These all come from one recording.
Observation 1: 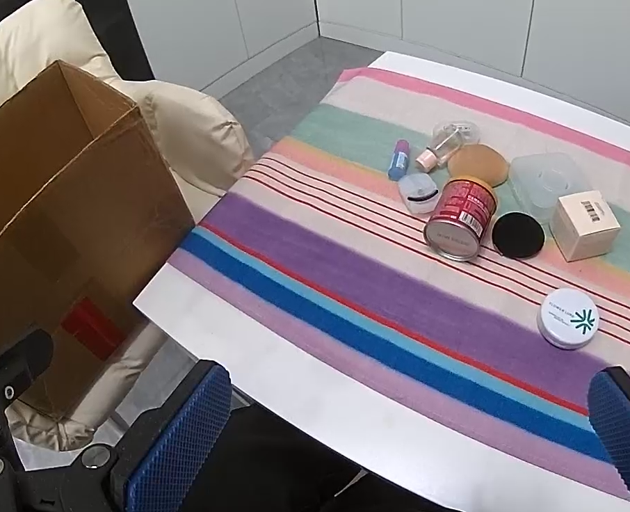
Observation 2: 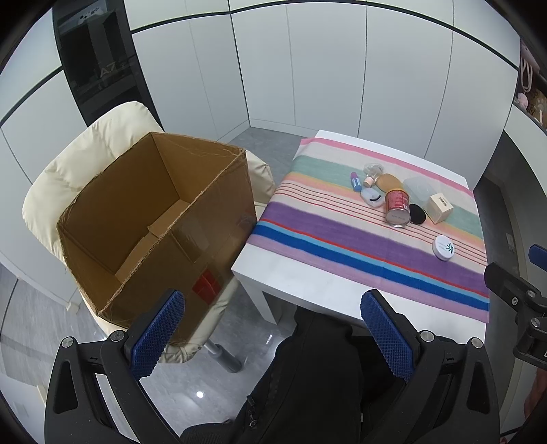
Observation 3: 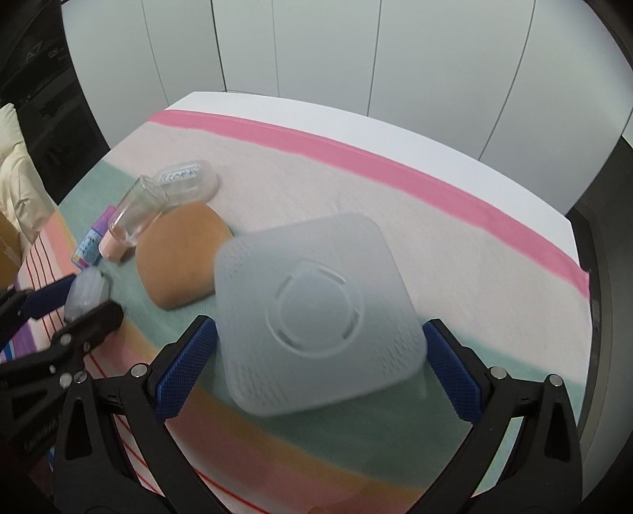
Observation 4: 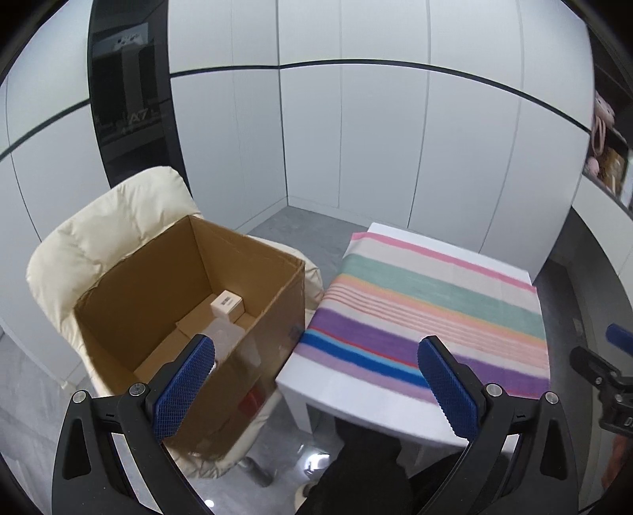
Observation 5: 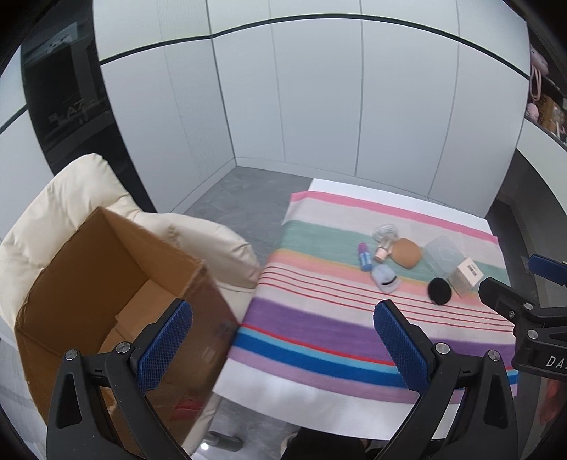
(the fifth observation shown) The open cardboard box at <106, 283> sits 317 mm from the camera.
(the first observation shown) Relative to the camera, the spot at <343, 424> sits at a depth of 325 mm.
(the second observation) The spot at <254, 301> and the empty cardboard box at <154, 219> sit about 336 mm from each other.
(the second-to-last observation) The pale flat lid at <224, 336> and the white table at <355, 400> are 263 mm apart.
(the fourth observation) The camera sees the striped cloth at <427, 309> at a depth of 464 mm.
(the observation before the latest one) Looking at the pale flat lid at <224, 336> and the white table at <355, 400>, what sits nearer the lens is the white table.
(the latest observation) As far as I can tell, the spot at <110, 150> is 691 mm from the camera.
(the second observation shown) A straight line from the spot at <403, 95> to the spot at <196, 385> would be 1682 mm long.
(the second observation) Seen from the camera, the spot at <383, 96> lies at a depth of 884 mm.
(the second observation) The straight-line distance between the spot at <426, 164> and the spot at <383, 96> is 699 mm.
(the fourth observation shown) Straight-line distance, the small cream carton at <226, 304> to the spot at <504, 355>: 587 mm.
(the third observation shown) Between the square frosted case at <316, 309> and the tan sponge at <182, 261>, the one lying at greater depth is the tan sponge.
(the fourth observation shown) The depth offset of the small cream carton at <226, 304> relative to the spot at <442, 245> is -154 mm.
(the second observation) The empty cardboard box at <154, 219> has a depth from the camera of 483 mm.
